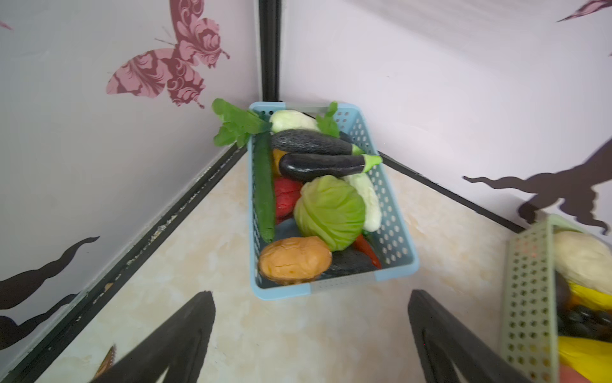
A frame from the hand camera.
Taking the point where the gripper's fingers meet when closed as the origin, give the x, y, z location of the long green toy cucumber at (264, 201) in cm along the camera axes, x right, y down, z forward.
Answer:
(-5.6, -2.8, 18.2)
How would the fingertips need to move, in cm along the camera axes x right, y down, z forward, to reach the green plastic cabbage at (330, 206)? Give x, y, z.
Answer:
(2.8, -2.3, 17.6)
